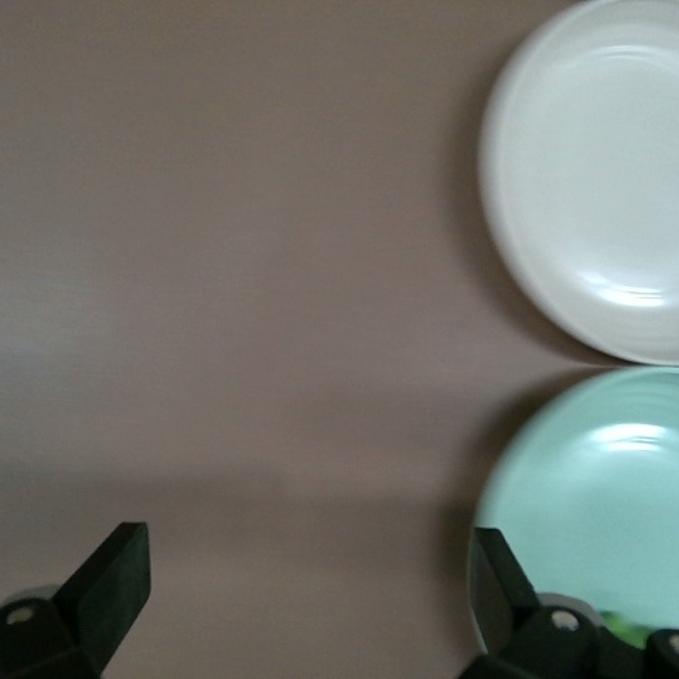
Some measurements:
Along where the gripper points, the separation between its tips and the green plate seen at (641,498) is 132 millimetres.
Compared with the jaws, the green plate seen at (641,498) is off to the right.
